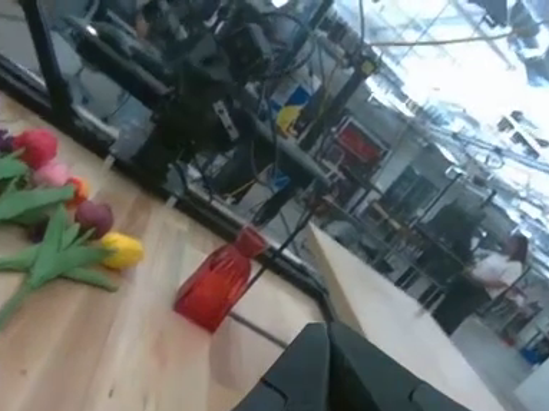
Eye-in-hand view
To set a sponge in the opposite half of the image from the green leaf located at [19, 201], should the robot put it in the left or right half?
right

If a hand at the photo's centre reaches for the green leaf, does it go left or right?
left

